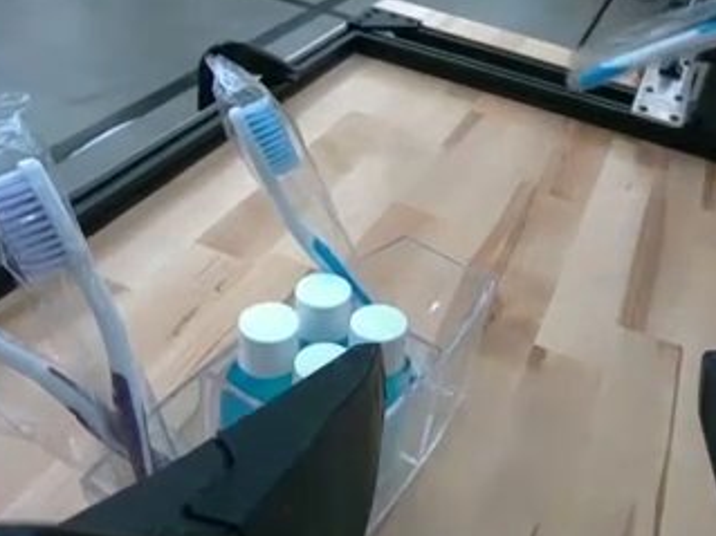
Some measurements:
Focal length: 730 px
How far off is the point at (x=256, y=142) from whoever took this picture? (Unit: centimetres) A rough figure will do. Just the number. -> 26
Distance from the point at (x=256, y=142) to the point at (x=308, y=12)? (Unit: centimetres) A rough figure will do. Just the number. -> 303
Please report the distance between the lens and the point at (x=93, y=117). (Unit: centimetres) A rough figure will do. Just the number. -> 230
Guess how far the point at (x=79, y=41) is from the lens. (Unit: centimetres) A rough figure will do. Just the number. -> 271
